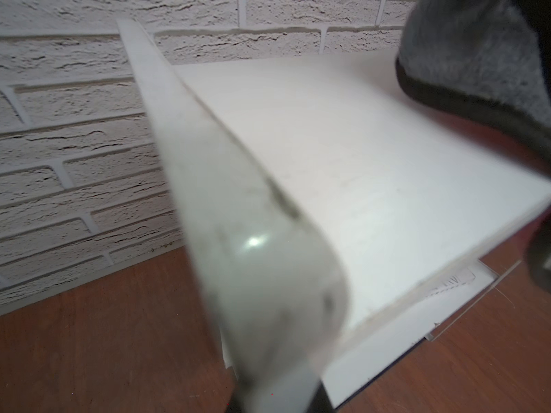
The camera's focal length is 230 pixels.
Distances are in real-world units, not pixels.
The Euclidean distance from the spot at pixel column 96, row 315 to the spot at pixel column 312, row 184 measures 19.0 inches.
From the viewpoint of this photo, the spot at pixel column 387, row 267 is 2.2 inches away.
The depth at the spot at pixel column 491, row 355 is 14.2 inches.
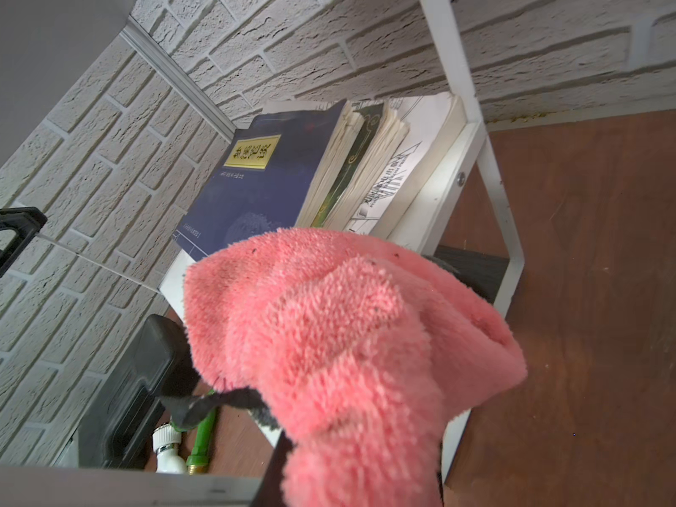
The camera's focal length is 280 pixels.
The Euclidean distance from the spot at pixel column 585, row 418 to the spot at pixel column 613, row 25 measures 13.1 inches.
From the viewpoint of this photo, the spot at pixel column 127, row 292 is 27.7 inches away.
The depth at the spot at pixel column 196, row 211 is 10.9 inches.
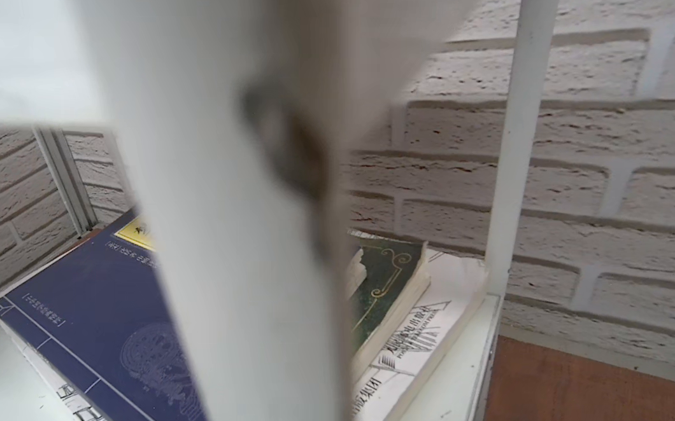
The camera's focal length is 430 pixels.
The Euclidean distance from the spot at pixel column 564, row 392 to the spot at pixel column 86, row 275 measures 16.0 inches.
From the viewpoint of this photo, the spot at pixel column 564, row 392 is 16.3 inches away.
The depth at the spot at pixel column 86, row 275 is 9.5 inches.
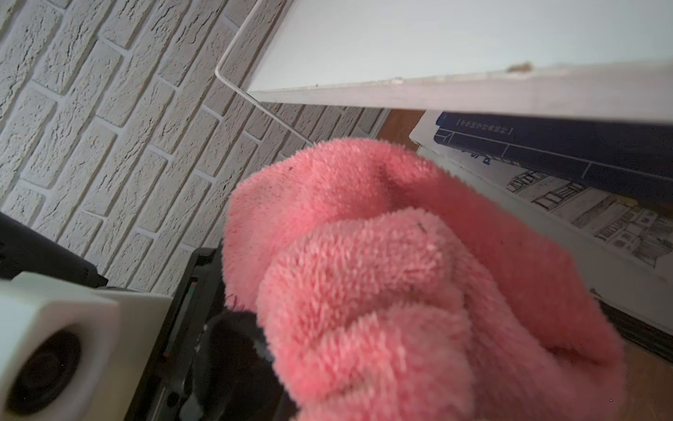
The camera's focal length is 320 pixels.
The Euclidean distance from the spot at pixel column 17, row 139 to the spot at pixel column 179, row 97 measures 10.1 inches.
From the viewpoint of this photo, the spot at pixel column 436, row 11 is 2.7 inches away.
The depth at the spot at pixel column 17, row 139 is 20.3 inches.
